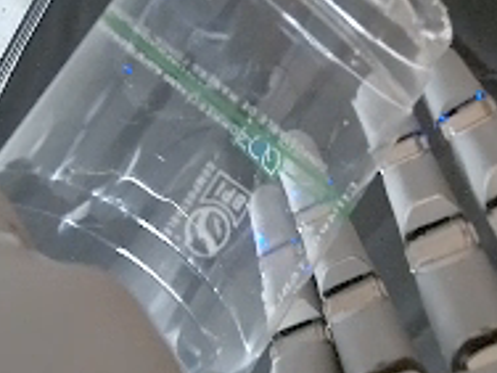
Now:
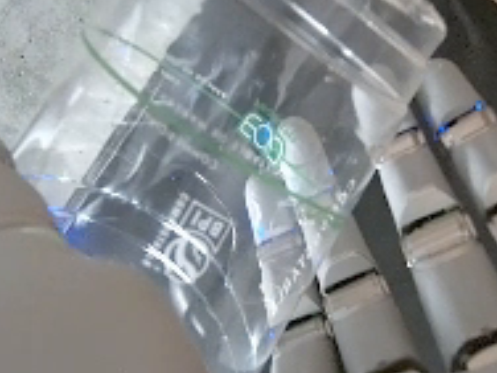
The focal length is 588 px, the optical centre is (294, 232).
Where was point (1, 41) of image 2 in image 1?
out of view
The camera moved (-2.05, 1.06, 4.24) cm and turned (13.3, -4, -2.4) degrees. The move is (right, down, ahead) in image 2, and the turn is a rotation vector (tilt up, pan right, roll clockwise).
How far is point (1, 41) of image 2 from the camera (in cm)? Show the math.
Match in image 1: out of view, so can't triangulate
Estimated depth: about 90.5 cm
